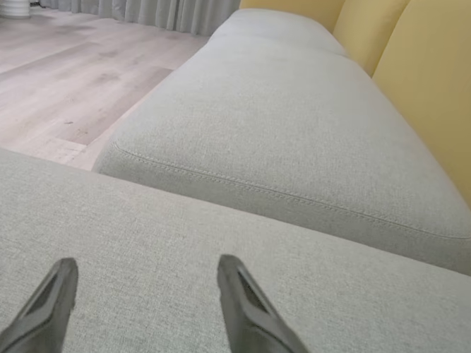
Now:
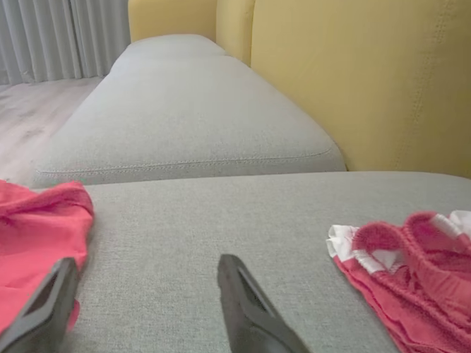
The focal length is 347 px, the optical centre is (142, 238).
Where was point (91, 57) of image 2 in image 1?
[190, 10]
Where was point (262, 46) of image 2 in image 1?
[397, 62]
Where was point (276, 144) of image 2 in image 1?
[413, 208]
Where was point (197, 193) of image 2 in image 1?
[329, 271]
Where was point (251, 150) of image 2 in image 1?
[380, 207]
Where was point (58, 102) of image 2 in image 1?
[142, 50]
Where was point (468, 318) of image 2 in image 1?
out of view
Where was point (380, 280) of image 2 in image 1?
out of view
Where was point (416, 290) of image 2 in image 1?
out of view
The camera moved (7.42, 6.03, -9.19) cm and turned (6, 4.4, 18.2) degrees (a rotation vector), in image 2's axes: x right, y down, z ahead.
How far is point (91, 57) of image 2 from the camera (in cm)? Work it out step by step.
Same point in image 1: (190, 10)
Lens distortion: small
With the camera's turn undone = (190, 10) rotated by (-6, -4.4, -18.2) degrees = (98, 59)
Disparity in x = 98 - 91 = 7 px, too small to triangulate
Estimated depth ≈ 346.2 cm
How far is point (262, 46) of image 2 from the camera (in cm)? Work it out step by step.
Same point in image 1: (397, 62)
Lens distortion: too large to triangulate
Estimated depth ≈ 120.7 cm
